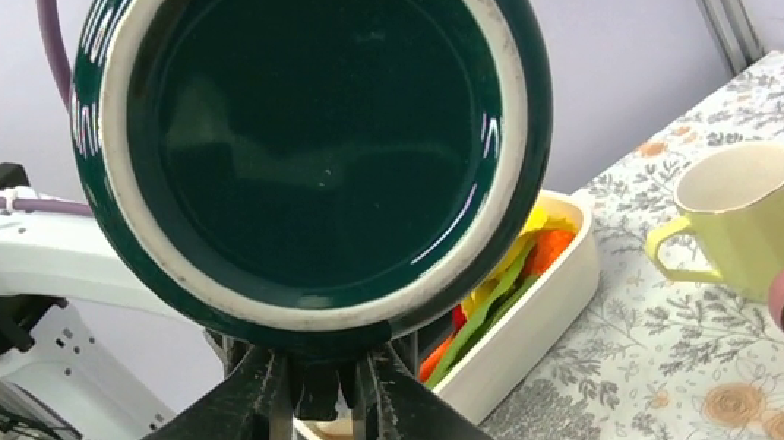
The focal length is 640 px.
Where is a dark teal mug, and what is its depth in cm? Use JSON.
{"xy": [313, 97], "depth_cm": 10.4}
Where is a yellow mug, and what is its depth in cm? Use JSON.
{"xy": [748, 220], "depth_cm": 44.4}
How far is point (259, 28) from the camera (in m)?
0.101
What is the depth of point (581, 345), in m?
0.592
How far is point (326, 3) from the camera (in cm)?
10.0
